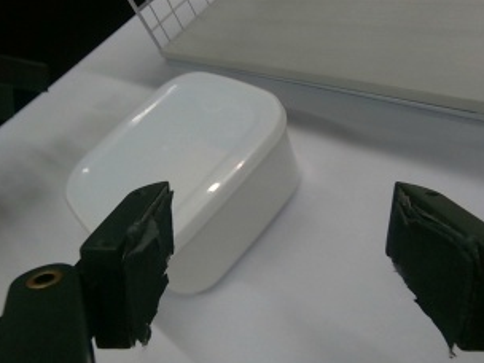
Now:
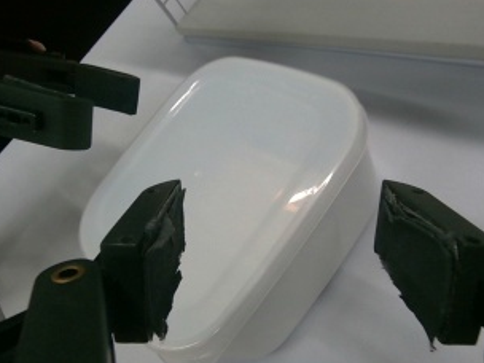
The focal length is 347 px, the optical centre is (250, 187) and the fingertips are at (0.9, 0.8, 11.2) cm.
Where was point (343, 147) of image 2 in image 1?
[264, 134]
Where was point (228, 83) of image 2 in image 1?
[194, 90]
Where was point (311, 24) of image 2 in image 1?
[265, 59]
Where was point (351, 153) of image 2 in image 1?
[268, 138]
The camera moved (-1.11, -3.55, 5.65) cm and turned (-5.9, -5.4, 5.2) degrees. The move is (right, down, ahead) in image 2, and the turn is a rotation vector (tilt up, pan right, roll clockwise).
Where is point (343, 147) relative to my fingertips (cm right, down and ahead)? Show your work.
Match in image 1: (264, 134)
Lens distortion: small
Corrected for the turn = (264, 134) rotated by (5.9, 5.4, -5.2) degrees = (291, 94)
Parallax in y = 94 - 147 = -53 px
Pixels from centre = 94 - 187 = -93 px
Depth = (focal length * move down - pixels from centre * move ahead) / parallax = (347 * (-3.55) - (-93) * 5.65) / (-53) = (-1231.85 - (-525.45)) / (-53) = -706.4 / (-53) = 13.3 cm
Right of the camera = (x - centre x) * depth / focal length = (343 - 250) * 13.3 / 347 = 3.6 cm
Down from the camera = (y - centre y) * depth / focal length = (147 - 187) * 13.3 / 347 = -1.5 cm
Offset = (right, down, depth) - fingertips = (3.6, -1.5, 13.3) - (0.9, 0.8, 11.2) = (2.7, -2.3, 2.1) cm
Between the fingers? no
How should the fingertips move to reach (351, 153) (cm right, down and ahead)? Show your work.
Match in image 1: (268, 138)
Lens distortion: small
Corrected for the turn = (268, 138) rotated by (5.9, 5.4, -5.2) degrees = (295, 97)
Parallax in x = 295 - 351 = -56 px
Pixels from centre = 295 - 250 = 45 px
Depth = (focal length * move right - pixels from centre * move ahead) / parallax = (347 * (-1.11) - 45 * 5.65) / (-56) = (-385.17 - 254.25) / (-56) = -639.42 / (-56) = 11.4 cm
Right of the camera = (x - centre x) * depth / focal length = (351 - 250) * 11.4 / 347 = 3.3 cm
Down from the camera = (y - centre y) * depth / focal length = (153 - 187) * 11.4 / 347 = -1.1 cm
Offset = (right, down, depth) - fingertips = (3.3, -1.1, 11.4) - (0.9, 0.8, 11.2) = (2.4, -1.9, 0.2) cm
Between the fingers? no
